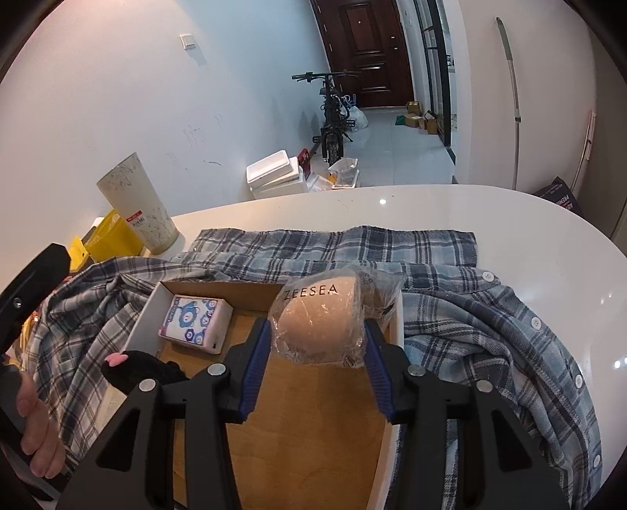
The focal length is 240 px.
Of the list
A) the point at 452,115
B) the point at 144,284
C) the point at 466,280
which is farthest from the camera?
the point at 452,115

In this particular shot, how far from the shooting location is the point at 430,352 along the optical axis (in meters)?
0.152

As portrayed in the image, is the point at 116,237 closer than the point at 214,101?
Yes

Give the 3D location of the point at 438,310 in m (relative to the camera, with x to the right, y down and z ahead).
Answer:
(0.097, 0.038, 0.166)

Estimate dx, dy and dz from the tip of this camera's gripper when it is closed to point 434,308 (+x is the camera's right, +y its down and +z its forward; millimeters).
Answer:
(94, -1, 39)

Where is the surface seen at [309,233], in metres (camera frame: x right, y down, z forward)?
(-0.004, -0.034, 0.285)

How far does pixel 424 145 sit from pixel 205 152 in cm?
199.3

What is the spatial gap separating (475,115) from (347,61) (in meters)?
2.929

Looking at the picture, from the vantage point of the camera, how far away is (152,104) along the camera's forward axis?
2.071 ft

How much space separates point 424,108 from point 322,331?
3229 mm

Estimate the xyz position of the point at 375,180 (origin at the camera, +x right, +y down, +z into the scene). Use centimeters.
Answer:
(47.7, -61.8, 171.8)

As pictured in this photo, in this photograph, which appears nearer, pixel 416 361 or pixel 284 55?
pixel 416 361

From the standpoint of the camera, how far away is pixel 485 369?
124 mm

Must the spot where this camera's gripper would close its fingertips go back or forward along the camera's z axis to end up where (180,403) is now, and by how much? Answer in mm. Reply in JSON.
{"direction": "back", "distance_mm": 71}

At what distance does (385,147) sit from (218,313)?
2348 millimetres

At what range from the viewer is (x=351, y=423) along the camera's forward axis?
13.7 centimetres

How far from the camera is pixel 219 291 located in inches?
8.26

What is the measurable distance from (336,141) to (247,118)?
66.7 centimetres

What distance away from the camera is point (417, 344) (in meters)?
0.159

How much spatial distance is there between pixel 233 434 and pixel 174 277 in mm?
202

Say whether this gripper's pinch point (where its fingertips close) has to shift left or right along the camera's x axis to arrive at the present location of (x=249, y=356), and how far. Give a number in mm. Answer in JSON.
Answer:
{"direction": "left", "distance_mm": 25}

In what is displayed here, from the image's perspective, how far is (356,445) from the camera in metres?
0.125

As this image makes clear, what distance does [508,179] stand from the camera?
0.969 meters

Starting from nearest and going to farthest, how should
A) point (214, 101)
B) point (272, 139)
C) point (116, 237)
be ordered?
point (116, 237), point (214, 101), point (272, 139)

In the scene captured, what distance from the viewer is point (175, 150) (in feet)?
2.633

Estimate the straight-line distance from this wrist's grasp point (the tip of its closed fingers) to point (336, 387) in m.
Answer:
0.062

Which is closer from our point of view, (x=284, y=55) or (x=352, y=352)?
(x=352, y=352)
